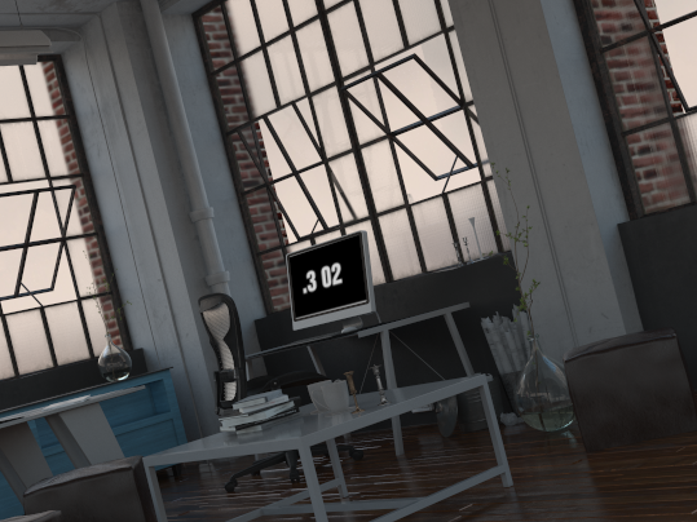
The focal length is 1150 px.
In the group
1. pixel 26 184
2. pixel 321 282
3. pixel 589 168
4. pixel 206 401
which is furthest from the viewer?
pixel 26 184

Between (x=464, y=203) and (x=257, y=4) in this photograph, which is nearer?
(x=464, y=203)

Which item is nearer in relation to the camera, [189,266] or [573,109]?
[573,109]

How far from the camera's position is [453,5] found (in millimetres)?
6313

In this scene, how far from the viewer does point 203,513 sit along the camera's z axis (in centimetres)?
567

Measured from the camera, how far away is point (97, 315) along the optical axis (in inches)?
325

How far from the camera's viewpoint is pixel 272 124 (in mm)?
7760

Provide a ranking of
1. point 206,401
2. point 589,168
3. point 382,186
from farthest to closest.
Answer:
point 206,401
point 382,186
point 589,168

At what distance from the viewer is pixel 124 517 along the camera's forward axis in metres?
4.53

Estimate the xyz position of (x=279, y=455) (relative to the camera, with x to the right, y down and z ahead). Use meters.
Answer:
(-0.38, 1.08, 6.32)

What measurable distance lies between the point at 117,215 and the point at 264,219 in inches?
42.9

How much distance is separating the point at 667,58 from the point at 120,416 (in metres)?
4.11

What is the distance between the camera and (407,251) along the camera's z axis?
285 inches

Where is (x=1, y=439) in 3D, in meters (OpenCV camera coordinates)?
(-1.83, 0.95, 5.95)

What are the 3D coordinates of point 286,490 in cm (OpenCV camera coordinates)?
(-31, 116, 576)

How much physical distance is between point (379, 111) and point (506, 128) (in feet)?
3.61

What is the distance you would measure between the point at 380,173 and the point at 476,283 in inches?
41.7

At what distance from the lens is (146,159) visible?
7916 mm

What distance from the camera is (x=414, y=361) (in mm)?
7125

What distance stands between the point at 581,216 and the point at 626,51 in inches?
34.7

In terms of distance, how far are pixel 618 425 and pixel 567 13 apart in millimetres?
2360

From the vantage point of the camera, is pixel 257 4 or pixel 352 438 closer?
pixel 352 438

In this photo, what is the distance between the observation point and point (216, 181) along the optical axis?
818 cm
